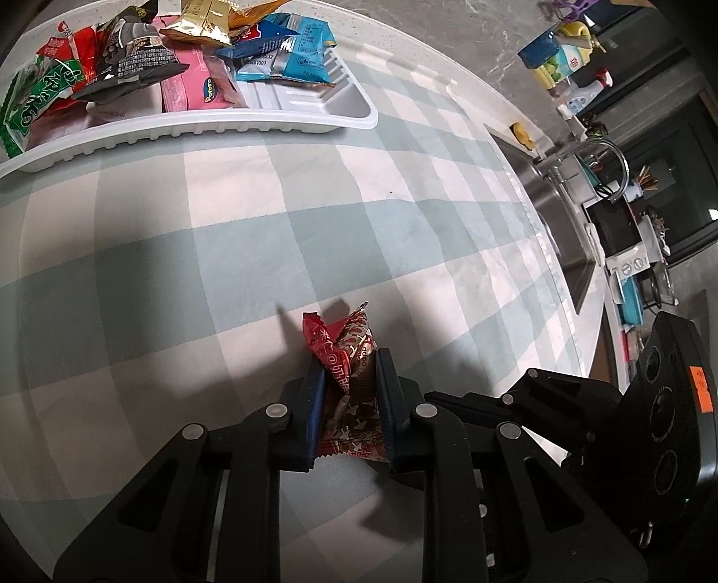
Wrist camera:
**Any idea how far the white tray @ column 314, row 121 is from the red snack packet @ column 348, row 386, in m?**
0.145 metres.

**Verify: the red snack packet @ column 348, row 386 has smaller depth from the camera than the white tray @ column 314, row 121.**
Yes.

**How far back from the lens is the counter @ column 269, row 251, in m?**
0.135 metres.

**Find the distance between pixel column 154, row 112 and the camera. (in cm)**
10.8 centimetres.

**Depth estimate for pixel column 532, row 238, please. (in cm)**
32.8 centimetres.

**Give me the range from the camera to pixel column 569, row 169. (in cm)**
64.2 centimetres.

